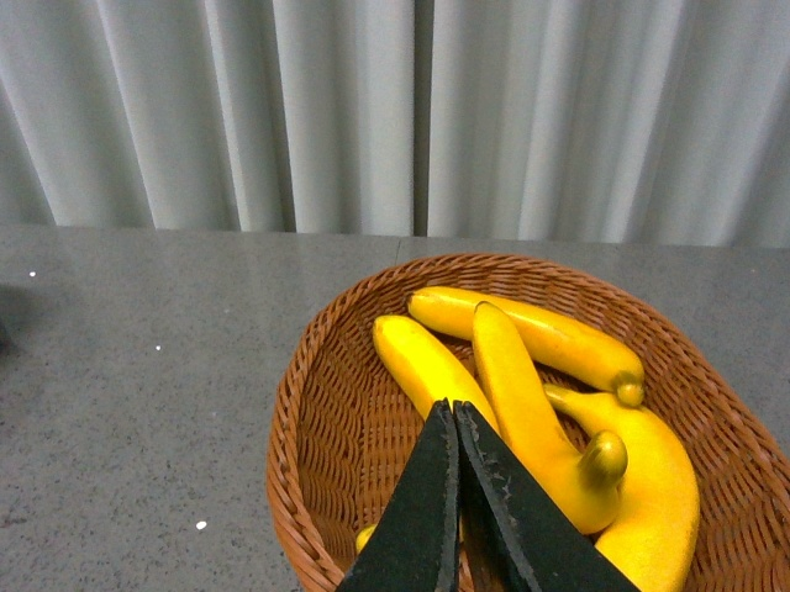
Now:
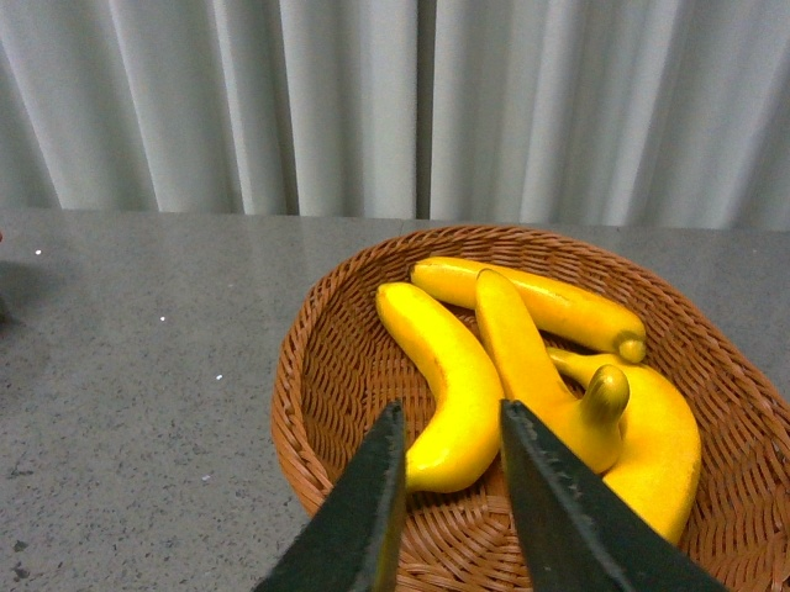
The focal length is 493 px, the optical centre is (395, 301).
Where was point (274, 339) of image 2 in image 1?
[270, 371]
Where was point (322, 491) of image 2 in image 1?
[318, 562]
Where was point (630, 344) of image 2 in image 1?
[628, 388]
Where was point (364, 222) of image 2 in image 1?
[362, 240]
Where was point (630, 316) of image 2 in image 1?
[628, 354]
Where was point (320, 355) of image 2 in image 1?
[316, 398]
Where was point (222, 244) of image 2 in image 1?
[218, 264]
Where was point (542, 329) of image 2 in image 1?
[539, 363]
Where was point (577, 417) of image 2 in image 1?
[574, 477]
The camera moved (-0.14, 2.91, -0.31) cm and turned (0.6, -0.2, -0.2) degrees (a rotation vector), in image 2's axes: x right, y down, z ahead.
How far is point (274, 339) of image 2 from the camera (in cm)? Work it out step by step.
Same point in image 1: (270, 371)
Lens distortion: small
Without the rotation = (270, 371) rotated by (-0.6, 0.2, 0.2) degrees = (271, 376)
Disparity in y = 376 - 339 = 37 px
Pixels from centre = 376 - 301 = 75 px
Depth = (focal length × move down - pixels from centre × move ahead) / disparity = (493 × 2.91 - 75 × (-0.31)) / 37 = (1434.63 - (-23.25)) / 37 = 1457.88 / 37 = 39.4 cm
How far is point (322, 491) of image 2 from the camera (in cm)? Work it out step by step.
Same point in image 1: (318, 562)
Lens distortion: small
Without the rotation = (318, 562) rotated by (-0.6, 0.2, 0.2) degrees = (318, 568)
Disparity in y = 568 - 491 = 77 px
Pixels from centre = 568 - 301 = 267 px
Depth = (focal length × move down - pixels from centre × move ahead) / disparity = (493 × 2.91 - 267 × (-0.31)) / 77 = (1434.63 - (-82.77)) / 77 = 1517.4 / 77 = 19.7 cm
